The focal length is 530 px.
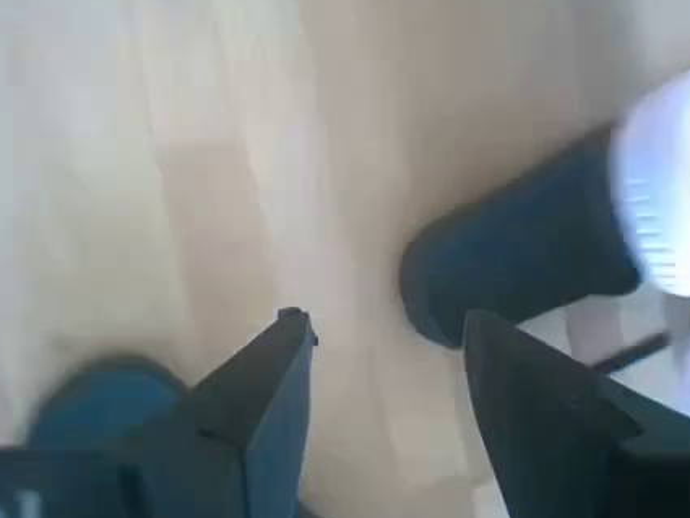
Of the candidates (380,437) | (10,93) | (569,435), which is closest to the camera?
(569,435)

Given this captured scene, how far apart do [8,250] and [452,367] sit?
0.834ft

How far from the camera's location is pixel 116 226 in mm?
269

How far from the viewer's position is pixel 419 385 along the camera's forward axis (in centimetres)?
32.9

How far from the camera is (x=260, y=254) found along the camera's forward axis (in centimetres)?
29.3

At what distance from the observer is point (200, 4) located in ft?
0.897

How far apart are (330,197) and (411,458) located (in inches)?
6.68

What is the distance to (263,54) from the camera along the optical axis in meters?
0.285

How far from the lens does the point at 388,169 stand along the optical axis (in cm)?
31.2

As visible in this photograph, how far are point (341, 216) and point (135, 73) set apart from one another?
132mm

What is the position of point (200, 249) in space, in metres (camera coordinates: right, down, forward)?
(-0.077, -0.005, 0.283)

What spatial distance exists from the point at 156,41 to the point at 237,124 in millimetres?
57

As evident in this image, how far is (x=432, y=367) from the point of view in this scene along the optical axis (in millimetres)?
331

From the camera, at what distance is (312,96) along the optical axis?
0.295m

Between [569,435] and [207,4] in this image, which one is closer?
[569,435]

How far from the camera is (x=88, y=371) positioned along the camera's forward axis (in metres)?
0.270

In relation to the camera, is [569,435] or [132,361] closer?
[569,435]

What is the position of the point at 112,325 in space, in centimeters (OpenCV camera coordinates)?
(-11.9, 3.4, 27.2)

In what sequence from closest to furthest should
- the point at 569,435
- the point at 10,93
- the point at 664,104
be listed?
the point at 569,435 → the point at 664,104 → the point at 10,93

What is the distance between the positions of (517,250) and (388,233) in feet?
0.252

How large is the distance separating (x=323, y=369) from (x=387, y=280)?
6.4 centimetres

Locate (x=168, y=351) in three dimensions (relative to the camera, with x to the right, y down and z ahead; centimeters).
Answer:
(-9.4, 4.9, 28.1)

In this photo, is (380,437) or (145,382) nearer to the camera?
(145,382)
